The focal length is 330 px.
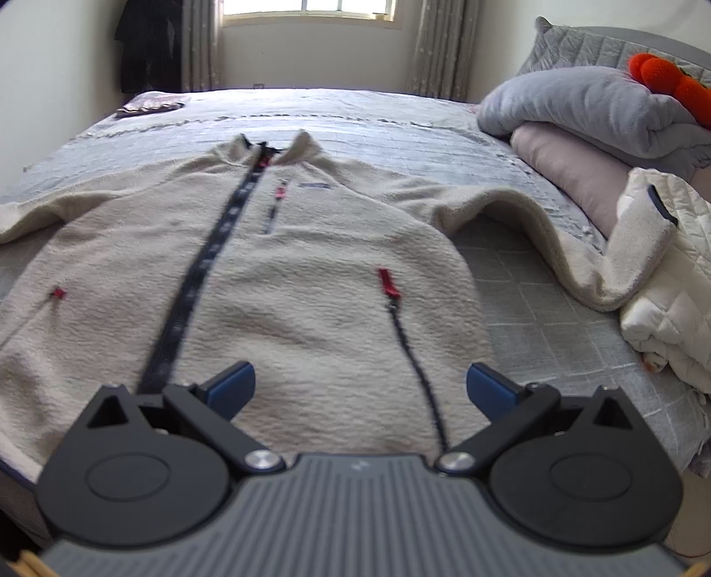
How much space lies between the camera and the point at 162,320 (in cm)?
26.0

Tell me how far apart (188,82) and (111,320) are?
247.2 cm

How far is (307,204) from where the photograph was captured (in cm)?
43.2

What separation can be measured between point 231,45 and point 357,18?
0.984 metres

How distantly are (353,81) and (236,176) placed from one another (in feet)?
7.284

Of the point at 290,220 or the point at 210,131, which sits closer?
the point at 290,220

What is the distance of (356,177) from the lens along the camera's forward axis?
0.516 m

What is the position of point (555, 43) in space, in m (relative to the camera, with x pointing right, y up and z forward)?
(0.996, 1.227, 1.075)

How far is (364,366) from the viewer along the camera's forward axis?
0.231 meters

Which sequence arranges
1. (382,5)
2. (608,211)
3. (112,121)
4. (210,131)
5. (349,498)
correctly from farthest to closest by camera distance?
(382,5), (112,121), (210,131), (608,211), (349,498)

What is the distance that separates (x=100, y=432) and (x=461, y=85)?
2864 millimetres

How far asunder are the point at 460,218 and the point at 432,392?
23.1 cm

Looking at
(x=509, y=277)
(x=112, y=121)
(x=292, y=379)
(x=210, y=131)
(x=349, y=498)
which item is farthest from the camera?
(x=112, y=121)

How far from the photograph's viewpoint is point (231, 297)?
0.937ft

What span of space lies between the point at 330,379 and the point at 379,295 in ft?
0.375

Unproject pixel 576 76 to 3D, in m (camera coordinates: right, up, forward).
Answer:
(0.539, 0.520, 0.546)

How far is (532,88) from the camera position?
658mm

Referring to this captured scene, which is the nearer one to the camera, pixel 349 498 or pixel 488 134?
pixel 349 498

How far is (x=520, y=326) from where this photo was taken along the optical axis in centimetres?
31.5

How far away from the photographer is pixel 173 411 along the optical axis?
2.87 inches

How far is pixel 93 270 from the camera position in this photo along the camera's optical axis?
294 millimetres

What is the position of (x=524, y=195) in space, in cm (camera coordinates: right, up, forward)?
(19.8, 11.0, 34.2)

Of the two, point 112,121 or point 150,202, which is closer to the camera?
point 150,202
